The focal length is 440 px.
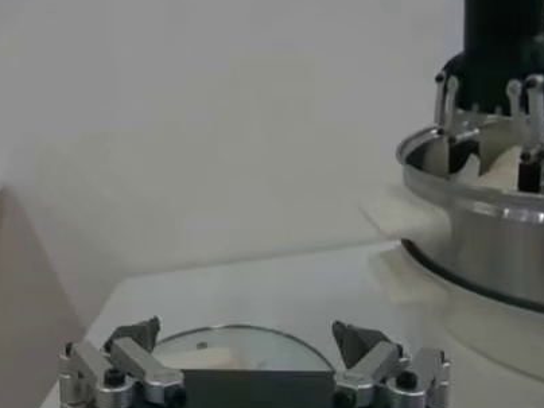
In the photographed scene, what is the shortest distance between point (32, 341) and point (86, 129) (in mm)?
444

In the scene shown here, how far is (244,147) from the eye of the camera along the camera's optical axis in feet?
2.270

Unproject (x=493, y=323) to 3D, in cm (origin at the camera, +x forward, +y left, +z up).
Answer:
(30.7, -14.7, -8.0)

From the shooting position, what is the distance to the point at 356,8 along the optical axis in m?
0.632

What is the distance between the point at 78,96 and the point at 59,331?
1.471 feet

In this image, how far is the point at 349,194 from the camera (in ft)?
2.329

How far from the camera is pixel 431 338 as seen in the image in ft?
1.239

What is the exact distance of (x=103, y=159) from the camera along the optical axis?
2.302 ft

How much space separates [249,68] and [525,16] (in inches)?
16.63

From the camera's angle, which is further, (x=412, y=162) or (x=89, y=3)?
(x=89, y=3)

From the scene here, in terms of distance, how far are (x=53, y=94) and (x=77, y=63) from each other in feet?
0.212

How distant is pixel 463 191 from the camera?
0.951 ft

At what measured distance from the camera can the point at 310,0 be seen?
630 millimetres

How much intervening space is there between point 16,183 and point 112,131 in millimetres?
200

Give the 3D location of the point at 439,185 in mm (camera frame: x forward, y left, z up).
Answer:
(308, -111, 12)

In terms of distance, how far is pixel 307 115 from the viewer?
26.61 inches

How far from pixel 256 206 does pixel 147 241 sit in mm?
198

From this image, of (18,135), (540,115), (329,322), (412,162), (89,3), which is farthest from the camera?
(18,135)

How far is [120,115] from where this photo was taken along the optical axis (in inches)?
26.74

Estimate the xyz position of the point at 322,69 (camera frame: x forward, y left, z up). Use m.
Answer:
(0.657, -0.071, 0.194)

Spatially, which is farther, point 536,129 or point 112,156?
point 112,156

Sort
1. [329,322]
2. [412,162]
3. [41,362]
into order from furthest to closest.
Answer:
[41,362]
[329,322]
[412,162]

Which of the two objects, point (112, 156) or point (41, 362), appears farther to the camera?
point (41, 362)
